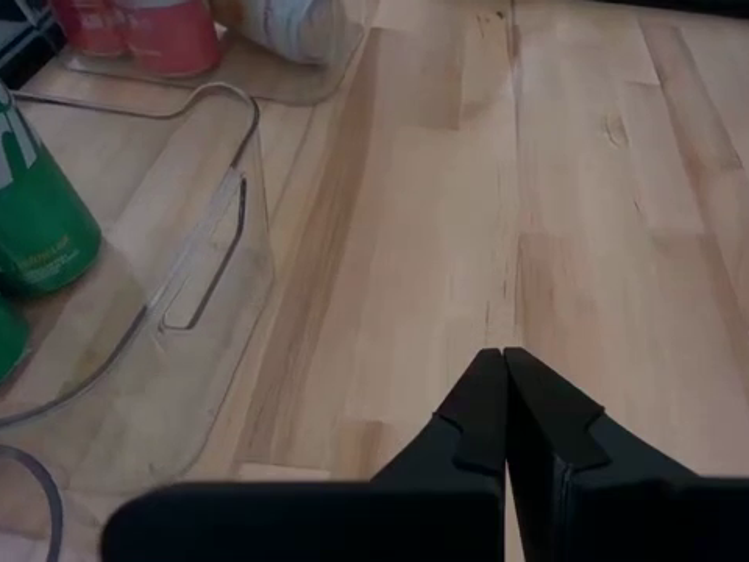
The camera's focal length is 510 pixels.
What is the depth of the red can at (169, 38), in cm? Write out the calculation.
Actual span ~ 6.6 cm
Opposite edges: (127, 38), (217, 38)
Span in the image = 217 - 127 = 90 px
Distance from the camera = focal length * actual span / span in the image = 510 * 6.6 / 90 = 37.4 cm
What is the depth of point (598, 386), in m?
0.275
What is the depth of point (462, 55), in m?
0.472
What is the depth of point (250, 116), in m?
0.391
